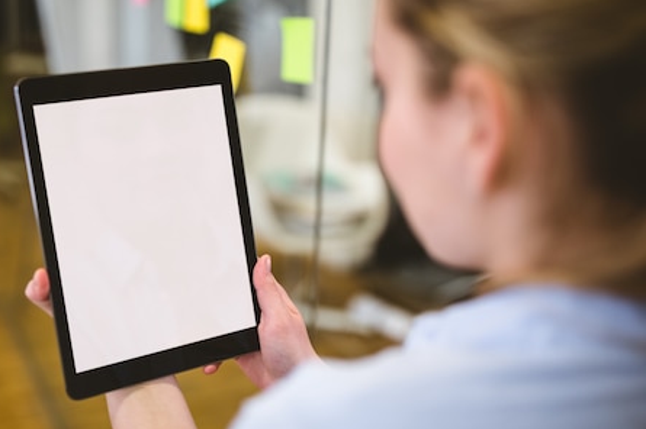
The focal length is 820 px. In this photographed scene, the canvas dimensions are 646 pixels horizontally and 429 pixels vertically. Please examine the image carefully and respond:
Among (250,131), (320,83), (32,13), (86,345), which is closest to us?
(86,345)

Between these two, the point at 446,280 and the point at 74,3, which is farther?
the point at 446,280

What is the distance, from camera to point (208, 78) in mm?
788

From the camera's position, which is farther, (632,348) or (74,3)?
(74,3)

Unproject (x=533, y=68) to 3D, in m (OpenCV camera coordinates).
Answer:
(0.11, -0.08, 0.45)

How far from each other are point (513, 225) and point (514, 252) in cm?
2

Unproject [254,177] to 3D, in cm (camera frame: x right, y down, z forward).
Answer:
(-19, -10, 221)

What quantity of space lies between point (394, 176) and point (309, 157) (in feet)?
6.01

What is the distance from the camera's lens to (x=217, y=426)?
158 centimetres

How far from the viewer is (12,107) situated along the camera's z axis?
2.88 metres

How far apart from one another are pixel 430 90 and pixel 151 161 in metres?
0.36

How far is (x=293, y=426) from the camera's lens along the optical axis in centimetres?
48

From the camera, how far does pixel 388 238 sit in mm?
2946

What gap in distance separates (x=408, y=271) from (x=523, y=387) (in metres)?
2.52

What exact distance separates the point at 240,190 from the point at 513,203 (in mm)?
365

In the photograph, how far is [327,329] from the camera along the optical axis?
104 inches

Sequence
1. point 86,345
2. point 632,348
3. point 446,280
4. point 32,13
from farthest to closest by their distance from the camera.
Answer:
point 446,280
point 32,13
point 86,345
point 632,348

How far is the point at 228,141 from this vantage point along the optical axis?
798 mm

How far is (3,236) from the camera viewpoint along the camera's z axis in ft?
9.69

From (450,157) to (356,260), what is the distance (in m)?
2.41

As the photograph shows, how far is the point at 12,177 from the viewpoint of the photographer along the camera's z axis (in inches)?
111

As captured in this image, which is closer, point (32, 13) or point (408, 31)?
point (408, 31)

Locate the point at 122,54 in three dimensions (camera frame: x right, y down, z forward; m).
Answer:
(-0.52, -0.42, 2.09)
